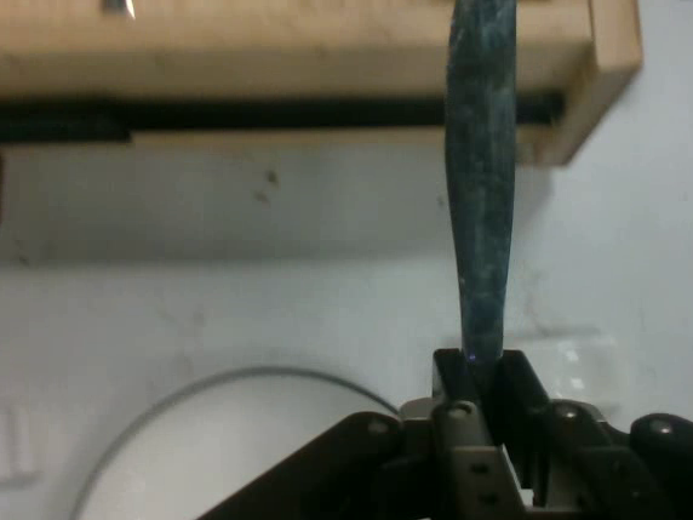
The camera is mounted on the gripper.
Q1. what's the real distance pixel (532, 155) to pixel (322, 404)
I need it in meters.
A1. They're about 0.165 meters apart.

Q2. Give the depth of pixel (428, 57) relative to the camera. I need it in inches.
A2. Its depth is about 10.5 inches.

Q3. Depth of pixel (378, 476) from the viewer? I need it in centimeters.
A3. 12.7 centimeters.

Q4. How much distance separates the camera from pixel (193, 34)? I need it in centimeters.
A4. That's 26.1 centimeters.

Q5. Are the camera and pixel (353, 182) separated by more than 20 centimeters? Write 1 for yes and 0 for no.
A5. 1

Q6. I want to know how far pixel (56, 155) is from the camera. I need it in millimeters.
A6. Somewhere near 397 millimeters.

